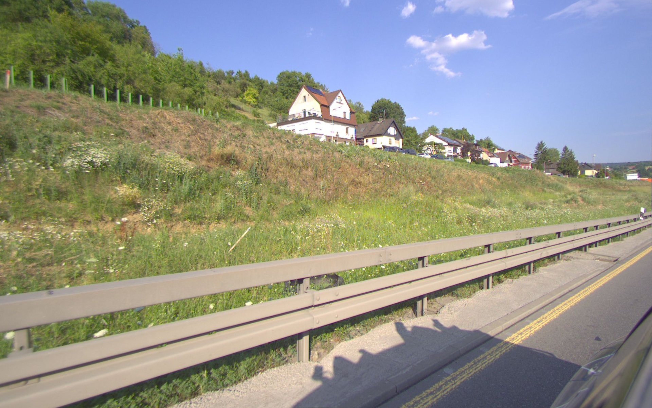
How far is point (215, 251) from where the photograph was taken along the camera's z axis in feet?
23.0

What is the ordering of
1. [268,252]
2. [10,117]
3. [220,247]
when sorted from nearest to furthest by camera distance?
[220,247] → [268,252] → [10,117]

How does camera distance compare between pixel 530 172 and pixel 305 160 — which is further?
pixel 530 172

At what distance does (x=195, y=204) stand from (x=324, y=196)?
8136 mm

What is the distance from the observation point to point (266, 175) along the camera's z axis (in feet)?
53.0

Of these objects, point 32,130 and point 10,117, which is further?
point 10,117

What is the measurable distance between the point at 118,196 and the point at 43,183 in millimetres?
1657

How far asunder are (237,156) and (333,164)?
7.84 metres

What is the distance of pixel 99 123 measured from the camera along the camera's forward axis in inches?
523

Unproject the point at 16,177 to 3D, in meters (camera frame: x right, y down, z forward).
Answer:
(-7.21, -0.51, 7.96)

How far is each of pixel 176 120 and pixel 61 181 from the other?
24.9 feet

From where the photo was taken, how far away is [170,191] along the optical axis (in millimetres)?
10802

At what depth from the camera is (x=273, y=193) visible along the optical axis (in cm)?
1487

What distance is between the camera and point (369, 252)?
8058 millimetres

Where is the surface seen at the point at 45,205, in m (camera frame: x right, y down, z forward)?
(-6.73, 0.13, 8.22)

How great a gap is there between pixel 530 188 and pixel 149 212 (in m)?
58.2

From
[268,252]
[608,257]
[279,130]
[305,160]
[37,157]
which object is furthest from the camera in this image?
[279,130]

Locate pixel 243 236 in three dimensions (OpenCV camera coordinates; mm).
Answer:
(-1845, 833, 7988)

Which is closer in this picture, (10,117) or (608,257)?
(608,257)

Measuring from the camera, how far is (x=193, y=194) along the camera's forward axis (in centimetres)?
1141

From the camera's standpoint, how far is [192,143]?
15.2 m

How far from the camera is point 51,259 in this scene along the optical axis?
17.9ft

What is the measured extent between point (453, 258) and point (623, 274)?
328 cm
